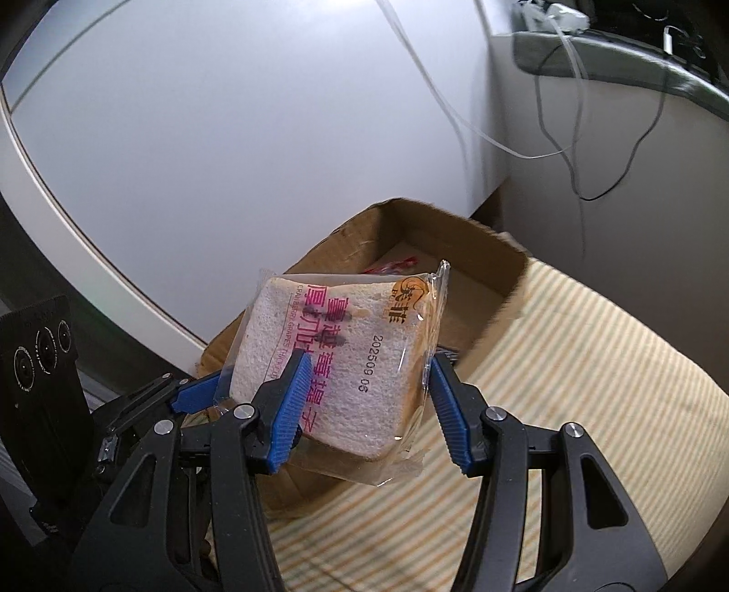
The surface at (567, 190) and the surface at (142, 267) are 25.7 inches apart.
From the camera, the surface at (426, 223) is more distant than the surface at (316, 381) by 5.8 inches.
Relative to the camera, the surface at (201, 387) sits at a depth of 5.4 inches.
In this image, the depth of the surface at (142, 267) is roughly 7.7 inches.
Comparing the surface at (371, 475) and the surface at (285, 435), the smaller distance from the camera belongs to the surface at (285, 435).
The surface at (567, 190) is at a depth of 16.3 inches.
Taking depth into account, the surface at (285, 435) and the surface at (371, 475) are 1.8 inches apart.
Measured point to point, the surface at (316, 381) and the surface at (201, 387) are 3.2 inches apart.
